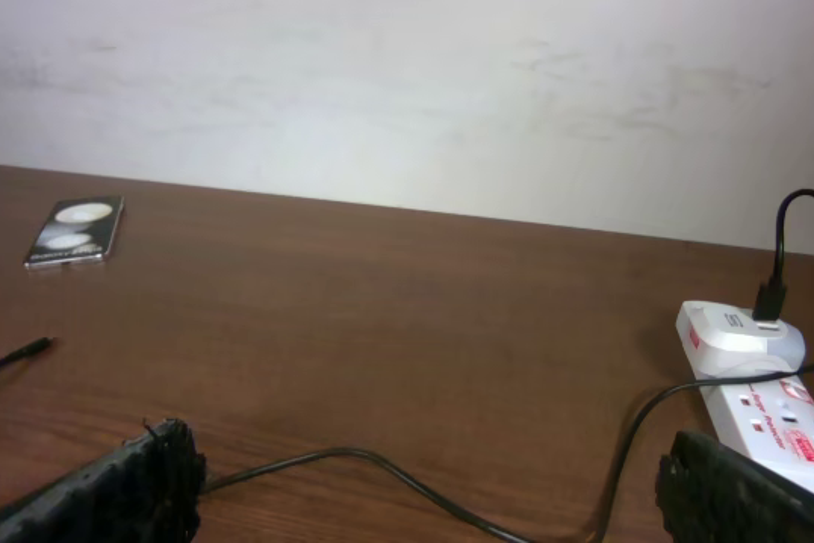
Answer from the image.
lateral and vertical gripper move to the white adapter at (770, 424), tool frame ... 20.5 cm right, then 14.0 cm down
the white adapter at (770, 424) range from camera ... 30.0 cm
